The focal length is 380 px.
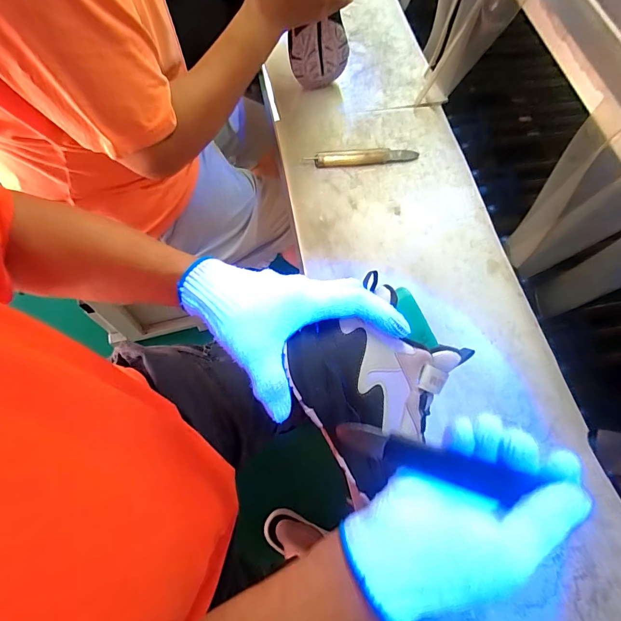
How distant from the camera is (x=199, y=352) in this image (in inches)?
23.00

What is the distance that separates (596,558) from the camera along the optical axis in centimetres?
40.1

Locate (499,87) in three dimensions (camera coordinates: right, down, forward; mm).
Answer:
(384, -452, 762)

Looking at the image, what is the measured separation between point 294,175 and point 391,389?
15.50 inches

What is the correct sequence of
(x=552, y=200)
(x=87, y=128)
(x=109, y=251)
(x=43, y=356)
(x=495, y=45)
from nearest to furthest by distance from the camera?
(x=43, y=356), (x=109, y=251), (x=87, y=128), (x=552, y=200), (x=495, y=45)

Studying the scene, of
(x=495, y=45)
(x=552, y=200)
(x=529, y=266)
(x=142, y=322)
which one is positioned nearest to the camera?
(x=552, y=200)

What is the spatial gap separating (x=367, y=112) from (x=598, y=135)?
361mm

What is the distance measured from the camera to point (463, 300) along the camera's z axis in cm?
52.4

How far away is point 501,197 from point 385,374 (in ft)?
1.625

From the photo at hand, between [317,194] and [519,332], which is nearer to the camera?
[519,332]

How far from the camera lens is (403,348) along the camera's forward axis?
332mm

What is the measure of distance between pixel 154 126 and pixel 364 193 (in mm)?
305

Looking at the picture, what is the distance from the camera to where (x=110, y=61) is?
0.376m

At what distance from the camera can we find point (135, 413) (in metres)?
0.370

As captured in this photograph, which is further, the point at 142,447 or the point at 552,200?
the point at 552,200

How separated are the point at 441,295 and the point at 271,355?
12.35 inches

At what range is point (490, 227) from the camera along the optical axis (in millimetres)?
568

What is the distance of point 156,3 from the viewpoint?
0.463 meters

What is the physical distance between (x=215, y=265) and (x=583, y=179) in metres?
0.417

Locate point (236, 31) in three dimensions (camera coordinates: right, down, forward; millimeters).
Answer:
(-91, -342, 460)

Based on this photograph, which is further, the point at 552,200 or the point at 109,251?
the point at 552,200

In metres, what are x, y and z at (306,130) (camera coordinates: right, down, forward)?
(-0.006, -0.304, 0.636)

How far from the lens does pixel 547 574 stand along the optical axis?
39.6cm
